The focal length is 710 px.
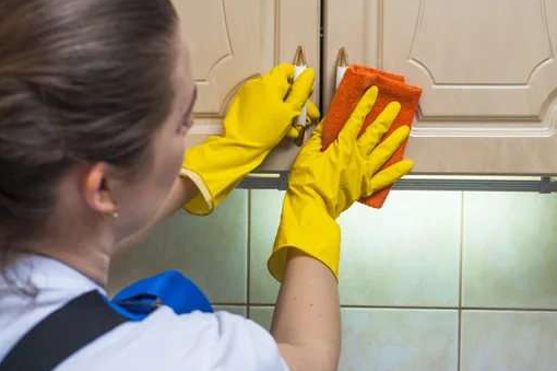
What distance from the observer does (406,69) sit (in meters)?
0.96

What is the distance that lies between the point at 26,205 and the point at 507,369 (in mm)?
1033

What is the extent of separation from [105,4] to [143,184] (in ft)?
0.48

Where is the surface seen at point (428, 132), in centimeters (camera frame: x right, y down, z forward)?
(21, -7, 97)

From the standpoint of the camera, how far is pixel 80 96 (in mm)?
499

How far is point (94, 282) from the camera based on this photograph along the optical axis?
1.88 feet

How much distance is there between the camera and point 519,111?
95cm

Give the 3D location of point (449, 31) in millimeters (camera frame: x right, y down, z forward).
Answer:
(230, -207, 952)

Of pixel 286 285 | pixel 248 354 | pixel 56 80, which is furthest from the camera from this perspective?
pixel 286 285

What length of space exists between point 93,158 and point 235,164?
0.43m

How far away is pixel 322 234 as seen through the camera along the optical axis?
0.89 meters

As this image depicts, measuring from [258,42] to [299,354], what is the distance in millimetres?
437

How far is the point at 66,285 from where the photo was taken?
0.54 metres

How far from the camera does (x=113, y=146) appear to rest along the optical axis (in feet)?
1.71

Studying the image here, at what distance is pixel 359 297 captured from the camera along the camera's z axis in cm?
131

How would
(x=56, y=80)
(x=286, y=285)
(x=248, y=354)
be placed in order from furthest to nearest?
(x=286, y=285), (x=248, y=354), (x=56, y=80)

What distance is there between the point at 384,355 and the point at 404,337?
48 mm

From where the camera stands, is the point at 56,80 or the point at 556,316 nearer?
the point at 56,80

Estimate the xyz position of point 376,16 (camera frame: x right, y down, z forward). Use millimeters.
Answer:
(132, -227, 955)

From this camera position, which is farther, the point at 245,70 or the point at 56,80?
the point at 245,70

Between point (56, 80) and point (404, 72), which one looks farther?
point (404, 72)

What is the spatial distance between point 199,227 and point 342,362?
36 cm

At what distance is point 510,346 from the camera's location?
1.29 meters
